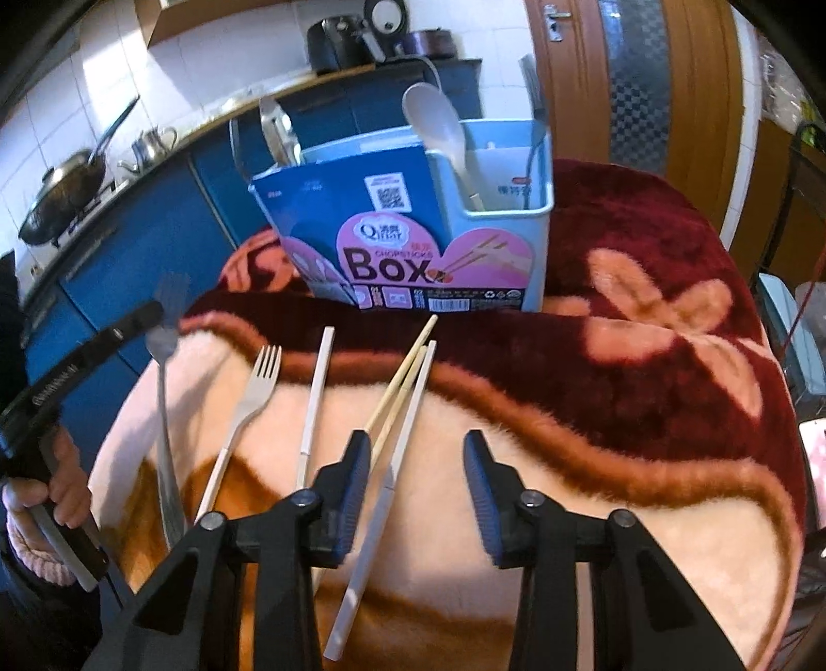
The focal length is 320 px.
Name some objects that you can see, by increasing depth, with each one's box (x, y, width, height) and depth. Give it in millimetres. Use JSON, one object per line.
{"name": "wooden chopstick", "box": [324, 341, 112, 320], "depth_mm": 103}
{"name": "white plastic spoon", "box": [402, 83, 83, 128], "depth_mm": 146}
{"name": "blue chopsticks box", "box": [250, 120, 303, 192], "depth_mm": 155}
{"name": "wooden chopstick", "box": [364, 314, 74, 120], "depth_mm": 170}
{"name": "wooden chopstick", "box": [296, 327, 39, 163], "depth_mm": 186}
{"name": "silver fork", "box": [196, 346, 86, 175], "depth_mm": 198}

